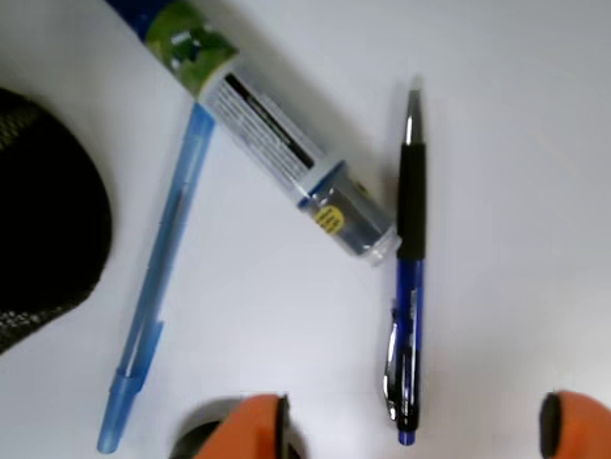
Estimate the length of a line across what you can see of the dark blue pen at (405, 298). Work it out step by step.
Physical span ≈ 13.4 cm
Edges: (400, 442), (414, 87)
Apparent span = √((414 - 400)² + (442 - 87)²) = 355 px
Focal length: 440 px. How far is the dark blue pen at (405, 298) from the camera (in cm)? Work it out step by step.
Distance = focal length × physical span / apparent span = 440 × 13.4 / 355 = 16.6 cm
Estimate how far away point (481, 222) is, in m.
0.16
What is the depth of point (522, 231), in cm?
16.3
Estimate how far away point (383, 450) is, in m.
0.20
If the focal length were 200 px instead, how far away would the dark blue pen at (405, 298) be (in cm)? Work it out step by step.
Distance = focal length × physical span / apparent span = 200 × 13.4 / 355 = 7.5 cm
